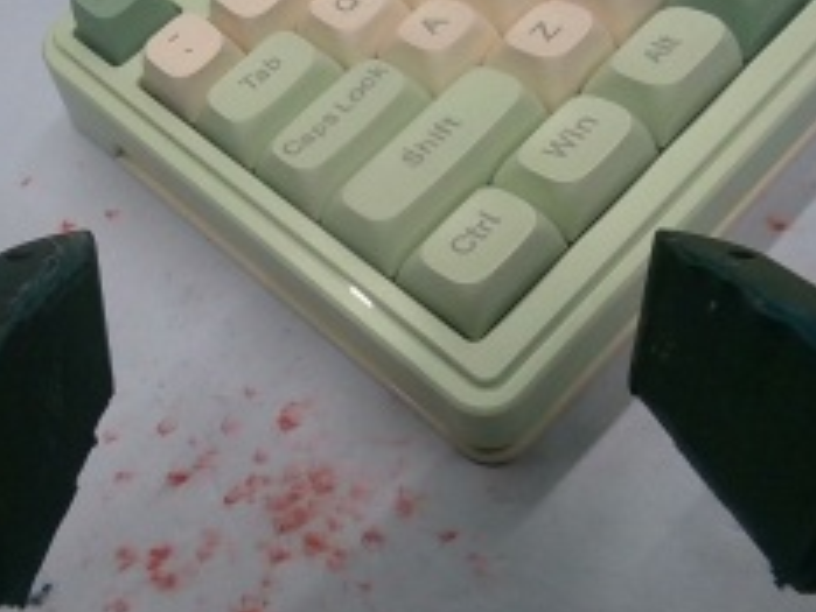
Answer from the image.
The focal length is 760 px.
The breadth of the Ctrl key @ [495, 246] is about 0.9 inches.
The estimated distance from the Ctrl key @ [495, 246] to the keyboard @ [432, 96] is 1.6 inches.
